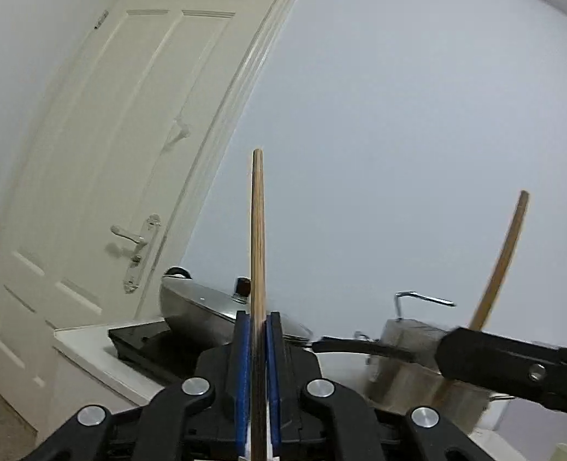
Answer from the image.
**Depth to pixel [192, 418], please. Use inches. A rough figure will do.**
3

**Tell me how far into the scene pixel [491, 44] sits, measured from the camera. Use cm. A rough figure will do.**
94

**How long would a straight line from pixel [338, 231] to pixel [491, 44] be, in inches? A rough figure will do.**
37

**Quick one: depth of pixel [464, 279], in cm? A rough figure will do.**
84

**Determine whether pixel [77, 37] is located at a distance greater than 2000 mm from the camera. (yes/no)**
No

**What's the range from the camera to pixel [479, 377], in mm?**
90

